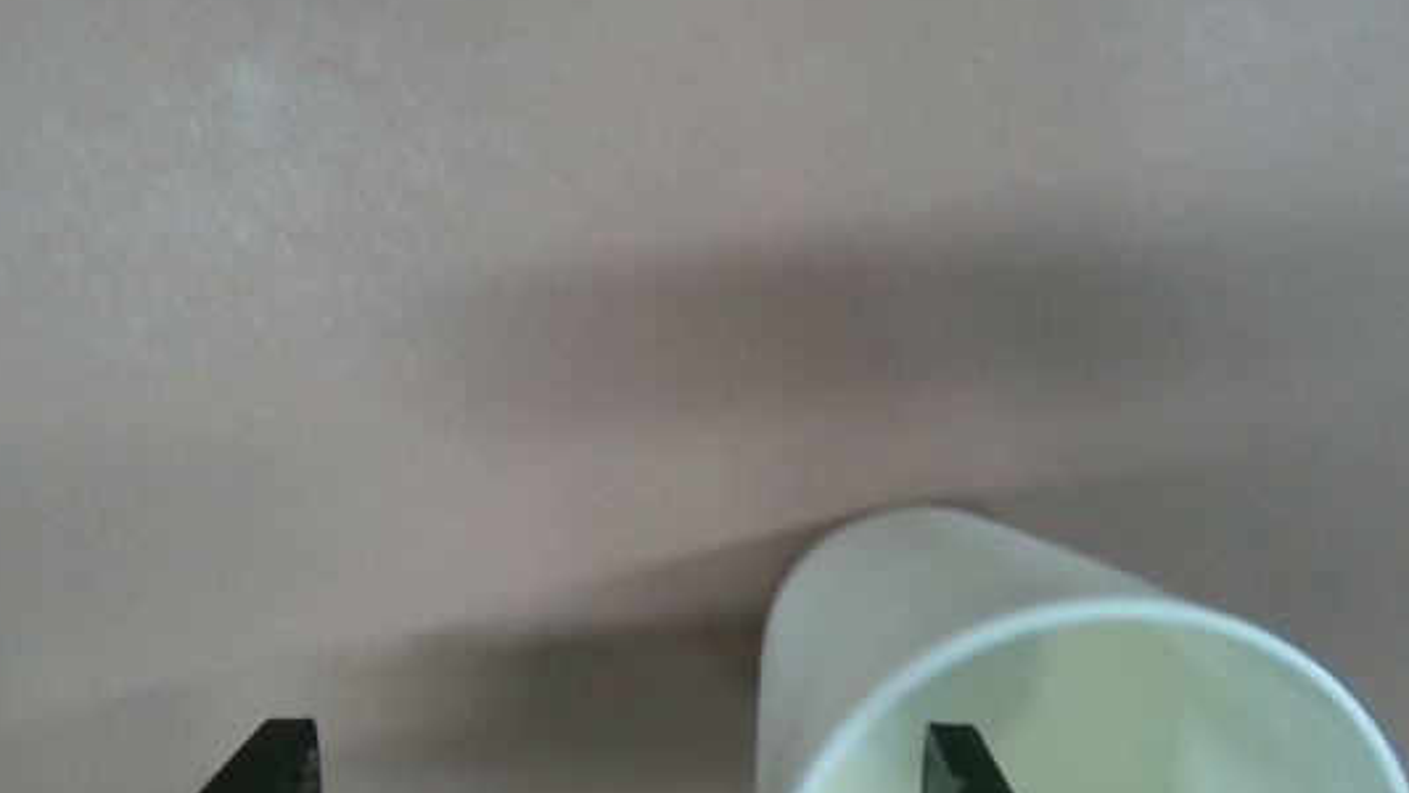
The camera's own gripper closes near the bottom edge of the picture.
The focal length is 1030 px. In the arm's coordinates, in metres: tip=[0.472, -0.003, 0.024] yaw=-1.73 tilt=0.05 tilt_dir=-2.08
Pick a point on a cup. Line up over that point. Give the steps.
Cup: at (1161, 736)
Going straight down, the gripper lands at: (623, 700)
Offset right in the picture ≈ 0.094 m
Offset up in the picture ≈ -0.001 m
Picture right, in the arm's axes = (cos(yaw), sin(yaw)) = (cos(-1.73), sin(-1.73)) = (-0.159, -0.987)
Picture up, in the arm's axes = (-sin(yaw), cos(yaw)) = (0.987, -0.159)
Move = offset right · picture right + offset up · picture up = 0.094 · (-0.159, -0.987) + (-0.001) · (0.987, -0.159) = (-0.016, -0.093) m
New position = tip + move = (0.472, -0.003) + (-0.016, -0.093) = (0.456, -0.096) m
Length of the move = √((-0.016)² + (-0.093)²) = 0.094 m
Lined up already (within 0.02 m)? 0.094 ≥ 0.02, so no
